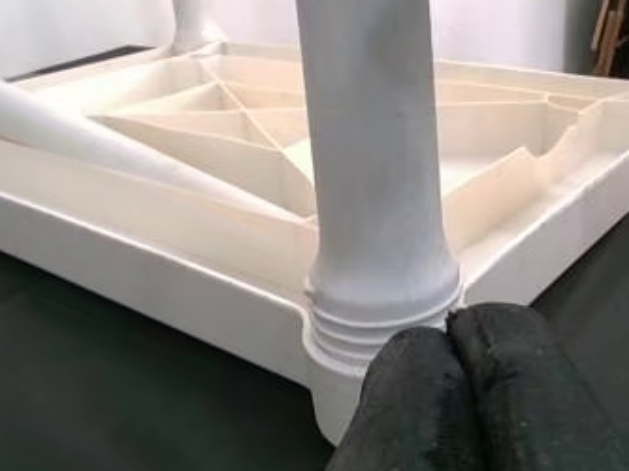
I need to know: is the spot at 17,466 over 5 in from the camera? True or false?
True.
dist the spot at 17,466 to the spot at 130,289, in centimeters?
8.3 cm.
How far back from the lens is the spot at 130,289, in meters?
0.312 m.
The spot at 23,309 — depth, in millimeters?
352 mm.
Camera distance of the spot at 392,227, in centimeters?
20.5 cm.
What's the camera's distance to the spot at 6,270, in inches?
15.4 in.
